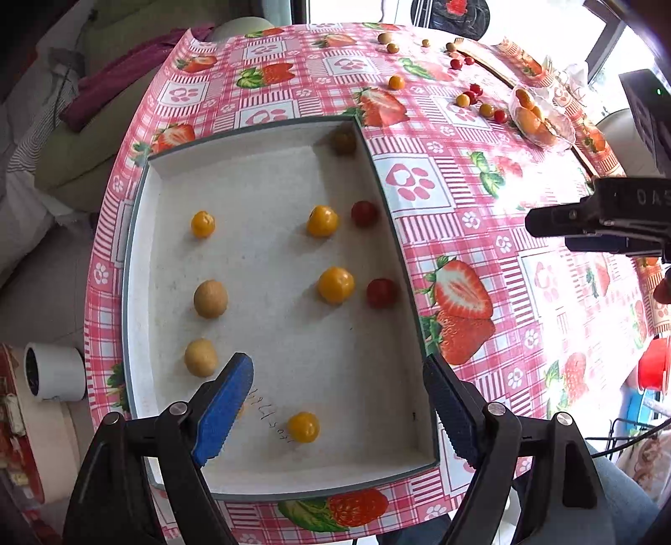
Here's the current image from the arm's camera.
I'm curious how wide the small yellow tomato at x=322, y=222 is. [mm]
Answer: Looks like 22 mm.
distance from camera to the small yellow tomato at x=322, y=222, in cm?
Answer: About 18.3 cm from the camera.
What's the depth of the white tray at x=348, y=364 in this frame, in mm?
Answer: That's 176 mm.
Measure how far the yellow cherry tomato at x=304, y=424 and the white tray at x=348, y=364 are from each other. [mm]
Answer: I'd say 53 mm.
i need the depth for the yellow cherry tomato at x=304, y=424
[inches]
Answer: It's about 5.9 in away.
